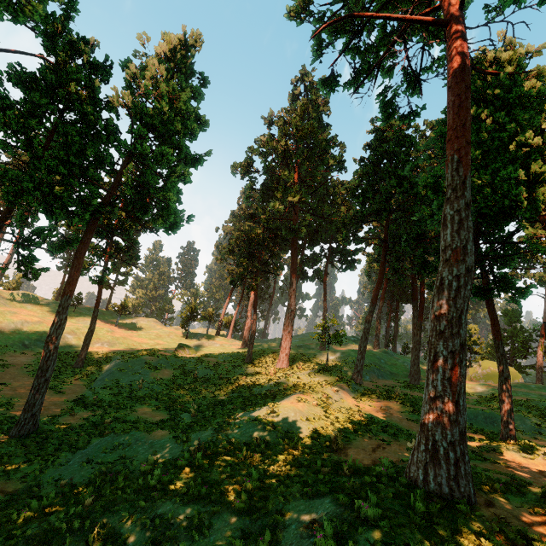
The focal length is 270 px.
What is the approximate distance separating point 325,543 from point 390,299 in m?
62.8

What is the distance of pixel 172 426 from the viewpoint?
49.4 ft

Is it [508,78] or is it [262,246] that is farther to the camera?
[262,246]

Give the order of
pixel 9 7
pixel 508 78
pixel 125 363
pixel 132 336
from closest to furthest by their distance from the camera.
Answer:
pixel 9 7, pixel 508 78, pixel 125 363, pixel 132 336

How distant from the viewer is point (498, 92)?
48.5 ft

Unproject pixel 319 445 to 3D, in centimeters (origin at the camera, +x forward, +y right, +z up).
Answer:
(1154, 197, -730)

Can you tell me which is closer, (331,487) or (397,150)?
(331,487)

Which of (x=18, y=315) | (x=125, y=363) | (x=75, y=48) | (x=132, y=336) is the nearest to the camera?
(x=75, y=48)

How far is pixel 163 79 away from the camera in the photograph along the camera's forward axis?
20344 millimetres

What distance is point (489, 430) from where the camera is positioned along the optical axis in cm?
2077

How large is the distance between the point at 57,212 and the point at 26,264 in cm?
587

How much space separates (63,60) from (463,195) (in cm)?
2207

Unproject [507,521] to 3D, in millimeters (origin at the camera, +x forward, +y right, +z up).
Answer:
(6641, 5696, -6049)

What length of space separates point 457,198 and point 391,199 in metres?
20.5

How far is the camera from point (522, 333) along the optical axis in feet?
171

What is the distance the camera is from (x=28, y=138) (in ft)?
49.5

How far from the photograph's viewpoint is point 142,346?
40.1 metres

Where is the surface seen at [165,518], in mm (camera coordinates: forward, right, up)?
(7910, -3127, -7107)

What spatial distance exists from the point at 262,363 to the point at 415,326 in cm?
2196

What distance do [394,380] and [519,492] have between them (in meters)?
27.3

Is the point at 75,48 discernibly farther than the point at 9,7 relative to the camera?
Yes

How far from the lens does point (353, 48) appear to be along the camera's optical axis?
692 inches

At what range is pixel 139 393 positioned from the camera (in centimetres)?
2184
